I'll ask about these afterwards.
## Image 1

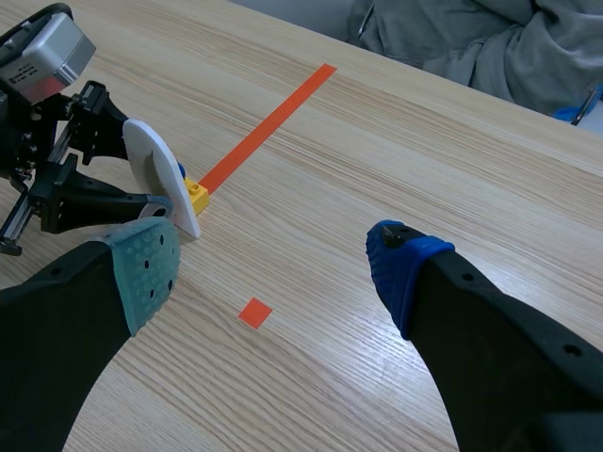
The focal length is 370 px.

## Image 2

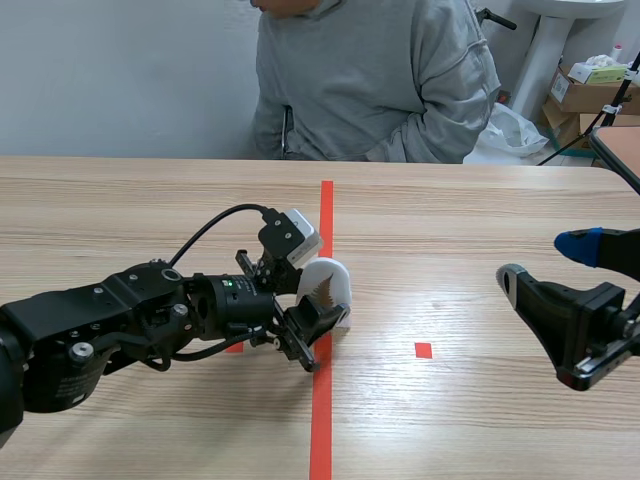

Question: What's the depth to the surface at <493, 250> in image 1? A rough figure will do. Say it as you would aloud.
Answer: Thirty-four centimetres

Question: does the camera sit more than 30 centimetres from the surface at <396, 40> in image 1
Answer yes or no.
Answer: Yes

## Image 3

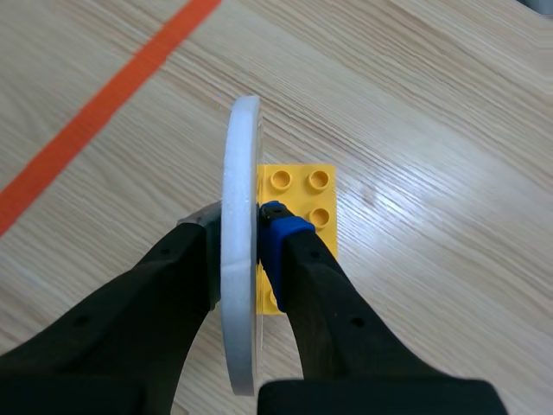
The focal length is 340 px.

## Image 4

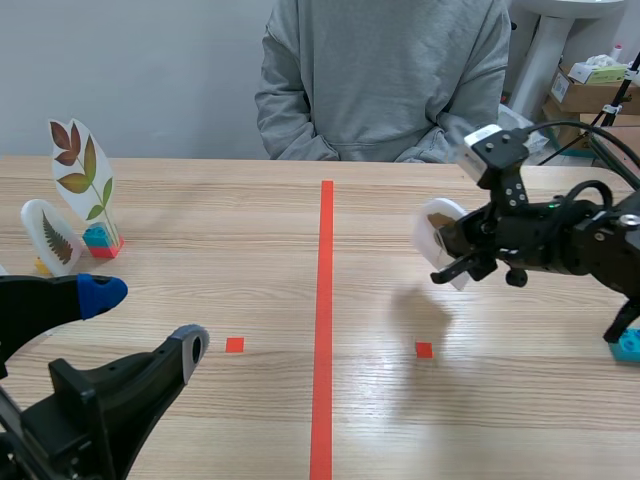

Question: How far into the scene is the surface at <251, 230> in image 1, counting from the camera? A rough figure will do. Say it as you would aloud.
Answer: Thirty-four centimetres

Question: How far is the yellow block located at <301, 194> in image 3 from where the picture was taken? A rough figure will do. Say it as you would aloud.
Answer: Fifteen centimetres

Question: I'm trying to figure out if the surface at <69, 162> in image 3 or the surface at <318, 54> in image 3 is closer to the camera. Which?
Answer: The surface at <69, 162> in image 3

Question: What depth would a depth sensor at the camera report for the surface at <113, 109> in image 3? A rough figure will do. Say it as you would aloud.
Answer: Twenty-three centimetres

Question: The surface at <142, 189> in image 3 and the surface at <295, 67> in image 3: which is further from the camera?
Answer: The surface at <295, 67> in image 3

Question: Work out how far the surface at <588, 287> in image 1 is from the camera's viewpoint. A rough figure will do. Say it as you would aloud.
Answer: Thirty-two centimetres

